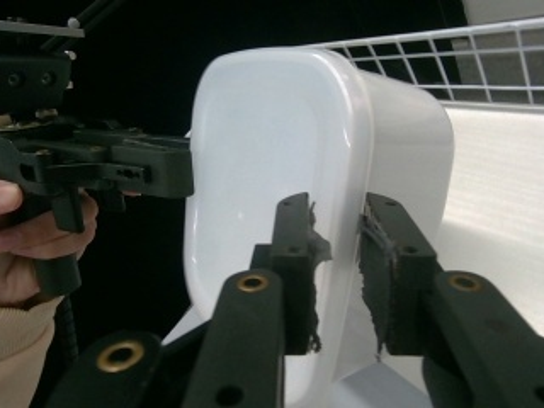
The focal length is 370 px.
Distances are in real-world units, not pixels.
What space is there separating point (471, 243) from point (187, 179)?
306mm

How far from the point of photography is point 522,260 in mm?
320

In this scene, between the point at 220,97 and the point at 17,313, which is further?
the point at 17,313

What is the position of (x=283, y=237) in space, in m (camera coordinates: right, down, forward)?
(0.003, 0.007, 0.082)

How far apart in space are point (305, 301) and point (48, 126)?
19.8cm

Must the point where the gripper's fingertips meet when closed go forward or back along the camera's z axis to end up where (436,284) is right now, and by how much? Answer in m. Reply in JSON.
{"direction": "back", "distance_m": 0.046}

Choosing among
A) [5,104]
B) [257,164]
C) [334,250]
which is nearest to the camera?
[334,250]

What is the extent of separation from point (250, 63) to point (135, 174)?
2.99 inches

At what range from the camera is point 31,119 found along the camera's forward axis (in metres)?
0.218

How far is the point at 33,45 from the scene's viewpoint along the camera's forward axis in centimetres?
21.7

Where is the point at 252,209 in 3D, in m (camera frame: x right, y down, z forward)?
(-0.008, 0.003, 0.168)

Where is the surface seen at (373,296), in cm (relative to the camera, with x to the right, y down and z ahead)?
(2.4, 2.2, 8.5)

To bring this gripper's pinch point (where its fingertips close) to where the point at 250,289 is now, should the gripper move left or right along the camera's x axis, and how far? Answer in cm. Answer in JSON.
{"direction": "left", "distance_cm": 2.3}

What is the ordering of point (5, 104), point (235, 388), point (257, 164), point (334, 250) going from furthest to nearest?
point (5, 104), point (257, 164), point (334, 250), point (235, 388)

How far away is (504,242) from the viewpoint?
0.340 m

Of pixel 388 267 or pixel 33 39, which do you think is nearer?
pixel 388 267

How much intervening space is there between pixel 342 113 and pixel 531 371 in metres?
0.077

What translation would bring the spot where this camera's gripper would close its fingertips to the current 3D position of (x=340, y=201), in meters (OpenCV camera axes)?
(0.001, -0.007, -0.008)

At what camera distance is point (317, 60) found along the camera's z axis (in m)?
0.117

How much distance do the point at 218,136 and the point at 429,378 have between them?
0.146 m

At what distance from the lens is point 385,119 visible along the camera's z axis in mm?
135

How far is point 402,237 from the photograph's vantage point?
78 mm

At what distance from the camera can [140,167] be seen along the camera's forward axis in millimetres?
183

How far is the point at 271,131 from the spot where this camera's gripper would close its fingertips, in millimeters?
57

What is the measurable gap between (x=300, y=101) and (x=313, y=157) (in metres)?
0.023

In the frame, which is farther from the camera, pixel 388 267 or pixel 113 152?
pixel 113 152

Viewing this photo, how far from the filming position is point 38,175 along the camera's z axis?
6.69 inches
